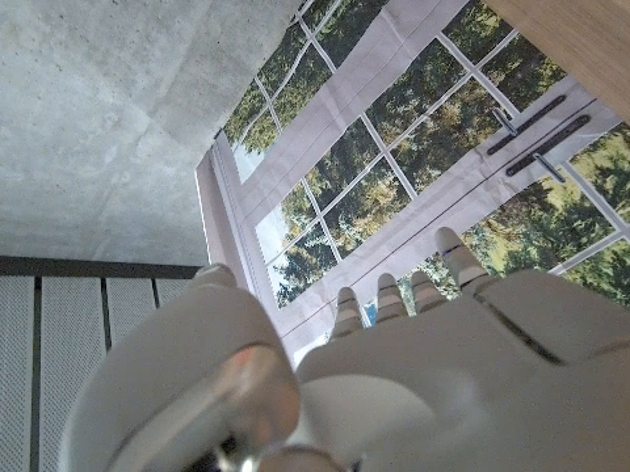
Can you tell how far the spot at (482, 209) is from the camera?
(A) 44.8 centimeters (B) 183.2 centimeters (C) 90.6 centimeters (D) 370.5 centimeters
A
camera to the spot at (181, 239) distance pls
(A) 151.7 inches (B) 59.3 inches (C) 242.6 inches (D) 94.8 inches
B
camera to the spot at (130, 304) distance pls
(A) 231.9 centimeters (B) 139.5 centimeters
B
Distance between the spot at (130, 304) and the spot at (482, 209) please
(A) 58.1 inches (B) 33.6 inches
A
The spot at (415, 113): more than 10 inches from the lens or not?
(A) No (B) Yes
B
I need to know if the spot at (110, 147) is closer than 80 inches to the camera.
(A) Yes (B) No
A
